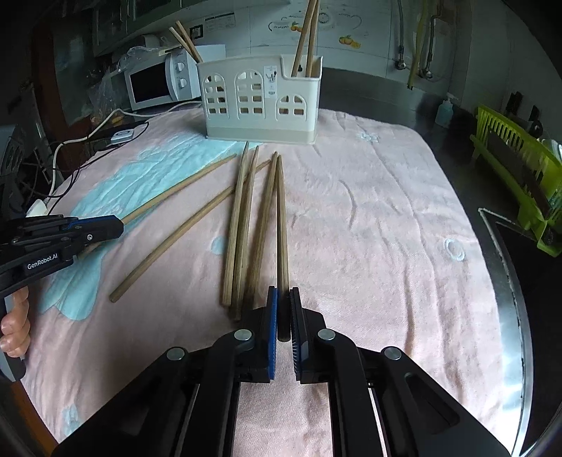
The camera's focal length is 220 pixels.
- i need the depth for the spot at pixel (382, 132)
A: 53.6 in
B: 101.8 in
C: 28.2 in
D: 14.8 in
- D
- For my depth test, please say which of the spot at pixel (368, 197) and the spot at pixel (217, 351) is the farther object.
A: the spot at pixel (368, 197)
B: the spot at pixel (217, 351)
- A
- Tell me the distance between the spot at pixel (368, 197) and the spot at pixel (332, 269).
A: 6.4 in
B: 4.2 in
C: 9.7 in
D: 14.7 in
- B
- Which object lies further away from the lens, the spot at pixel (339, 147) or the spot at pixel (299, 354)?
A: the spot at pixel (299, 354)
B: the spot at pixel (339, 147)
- B
